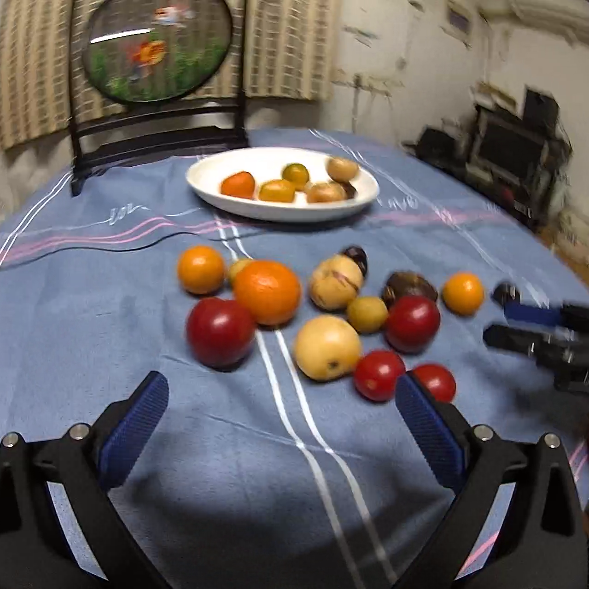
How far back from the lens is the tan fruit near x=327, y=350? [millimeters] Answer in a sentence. The tan fruit near x=327, y=350 appears at a camera distance of 152 mm.
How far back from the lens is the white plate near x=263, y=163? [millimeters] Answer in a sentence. The white plate near x=263, y=163 appears at a camera distance of 435 mm.
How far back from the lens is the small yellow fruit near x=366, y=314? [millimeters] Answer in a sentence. The small yellow fruit near x=366, y=314 appears at a camera distance of 188 mm.
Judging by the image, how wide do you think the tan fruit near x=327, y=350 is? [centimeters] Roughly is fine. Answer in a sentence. In reality, the tan fruit near x=327, y=350 is 4 cm wide.
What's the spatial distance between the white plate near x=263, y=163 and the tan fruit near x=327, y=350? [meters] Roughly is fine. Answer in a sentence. The segment joining the white plate near x=263, y=163 and the tan fruit near x=327, y=350 has a length of 0.38 m.
